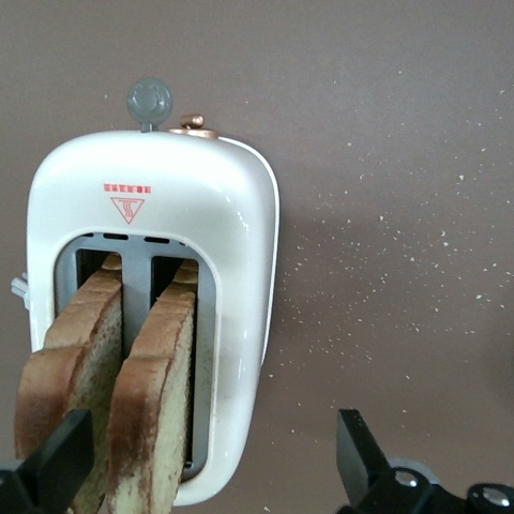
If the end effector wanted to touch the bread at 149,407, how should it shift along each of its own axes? 0.025 m to the left, 0.007 m up, 0.006 m back
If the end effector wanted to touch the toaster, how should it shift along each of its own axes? 0.033 m to the left, 0.090 m up, 0.046 m forward
